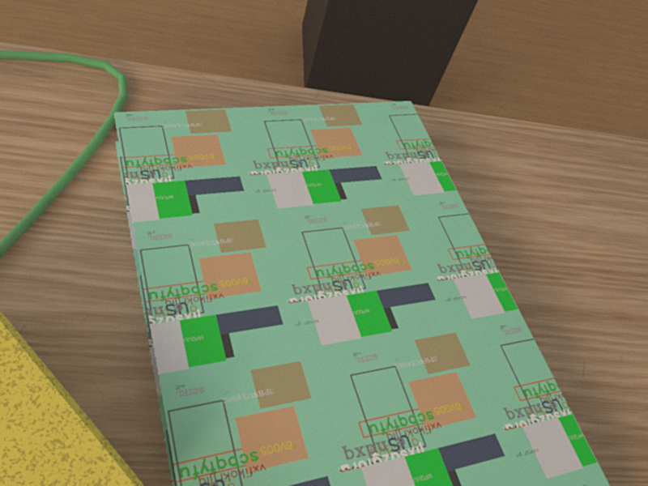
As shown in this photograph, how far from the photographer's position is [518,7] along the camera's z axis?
2096 millimetres

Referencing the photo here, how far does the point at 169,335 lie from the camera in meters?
0.204

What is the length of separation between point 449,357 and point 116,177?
14.7 centimetres

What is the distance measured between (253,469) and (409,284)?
89 millimetres

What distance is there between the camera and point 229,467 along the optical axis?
7.26 inches

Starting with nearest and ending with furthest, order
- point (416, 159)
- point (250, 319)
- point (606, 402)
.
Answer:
point (250, 319), point (606, 402), point (416, 159)

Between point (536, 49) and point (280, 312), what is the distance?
1977 mm

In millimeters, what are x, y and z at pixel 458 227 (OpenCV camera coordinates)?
(54, -6, 260)

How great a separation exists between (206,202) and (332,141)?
0.212ft

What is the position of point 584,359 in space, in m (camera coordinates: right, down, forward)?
(0.104, 0.046, 0.257)

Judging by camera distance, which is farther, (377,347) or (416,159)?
(416,159)

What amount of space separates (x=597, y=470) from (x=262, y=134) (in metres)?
0.174

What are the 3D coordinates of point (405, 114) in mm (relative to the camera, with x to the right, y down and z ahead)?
(37, -59, 294)

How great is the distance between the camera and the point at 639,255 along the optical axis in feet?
0.982

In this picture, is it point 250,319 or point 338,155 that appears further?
point 338,155

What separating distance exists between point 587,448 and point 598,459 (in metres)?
0.024

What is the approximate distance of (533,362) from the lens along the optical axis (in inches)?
9.03

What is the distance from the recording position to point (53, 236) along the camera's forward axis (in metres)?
0.236

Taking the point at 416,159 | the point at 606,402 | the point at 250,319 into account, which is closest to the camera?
the point at 250,319

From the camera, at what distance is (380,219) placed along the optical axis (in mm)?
253

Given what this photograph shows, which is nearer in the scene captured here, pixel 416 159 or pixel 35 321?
pixel 35 321

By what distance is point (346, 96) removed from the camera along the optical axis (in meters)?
0.319

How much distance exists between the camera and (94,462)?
0.519 feet
